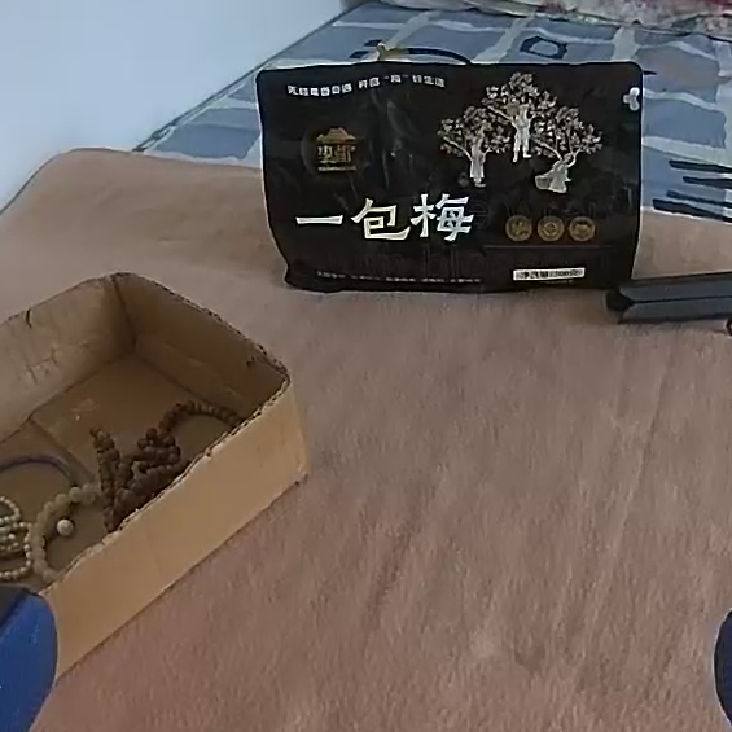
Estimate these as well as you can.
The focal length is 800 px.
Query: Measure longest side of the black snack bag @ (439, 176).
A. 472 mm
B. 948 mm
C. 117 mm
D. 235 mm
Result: D.
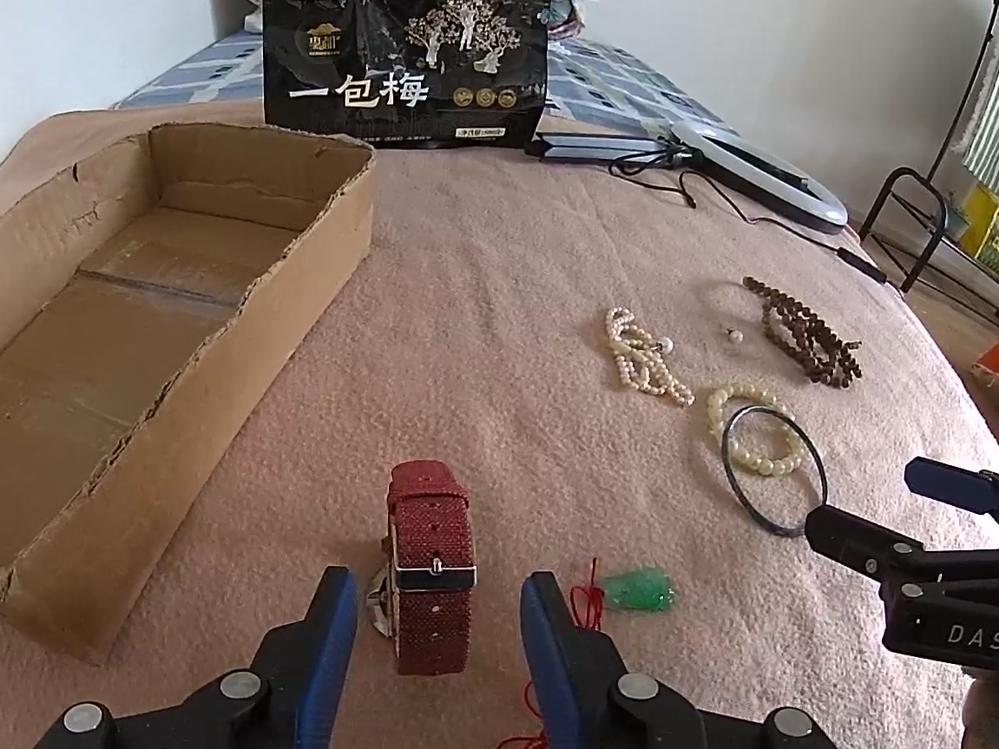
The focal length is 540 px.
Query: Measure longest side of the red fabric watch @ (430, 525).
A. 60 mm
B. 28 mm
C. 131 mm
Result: A.
